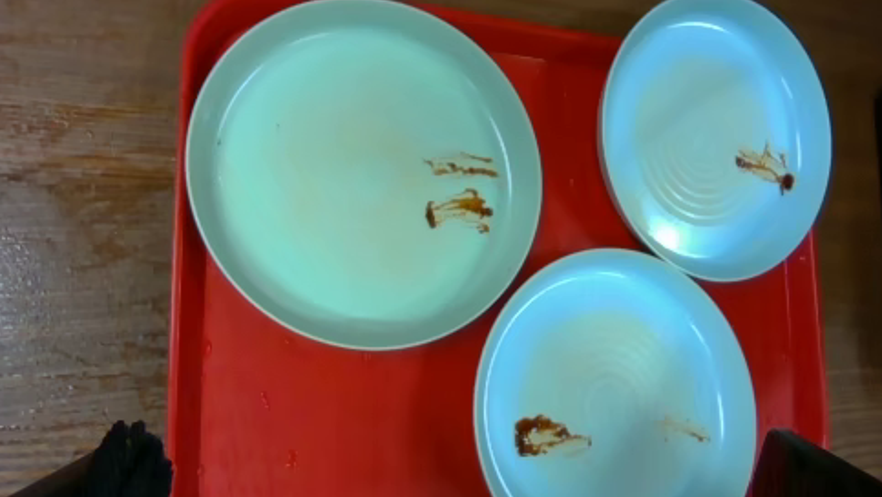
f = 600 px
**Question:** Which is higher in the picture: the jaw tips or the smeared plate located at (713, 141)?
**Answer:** In the picture, the smeared plate located at (713, 141) appears higher than the jaw tips.

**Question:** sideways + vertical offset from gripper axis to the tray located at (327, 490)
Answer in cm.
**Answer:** You'd move 6.4 centimeters left and 16.2 centimeters down.

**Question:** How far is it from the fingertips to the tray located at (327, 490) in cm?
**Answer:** It measures 22.3 centimeters.

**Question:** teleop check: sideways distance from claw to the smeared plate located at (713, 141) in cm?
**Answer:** It's 17.1 centimeters right.

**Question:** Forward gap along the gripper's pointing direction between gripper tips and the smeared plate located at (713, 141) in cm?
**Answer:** 31.8 centimeters from the fingertips.

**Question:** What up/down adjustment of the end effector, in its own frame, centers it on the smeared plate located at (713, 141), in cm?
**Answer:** Shift 3.5 centimeters down.

